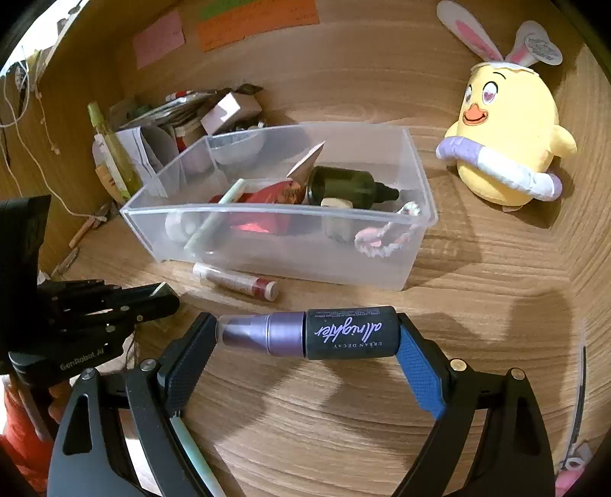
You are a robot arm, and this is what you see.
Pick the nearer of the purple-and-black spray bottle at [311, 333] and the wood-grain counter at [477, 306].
The purple-and-black spray bottle is nearer.

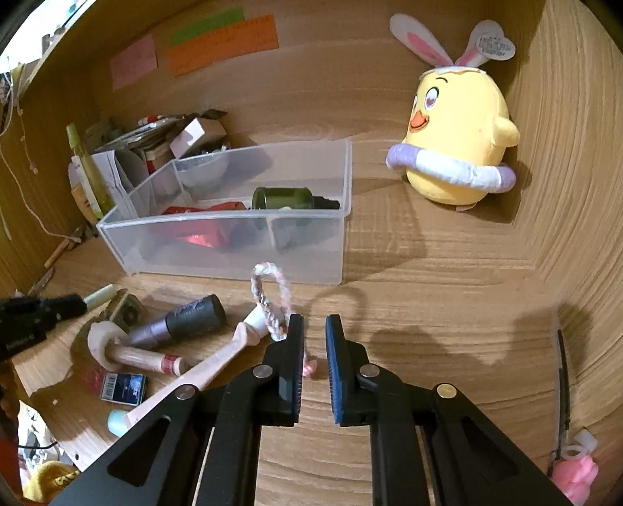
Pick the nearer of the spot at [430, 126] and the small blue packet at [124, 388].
The small blue packet at [124, 388] is nearer.

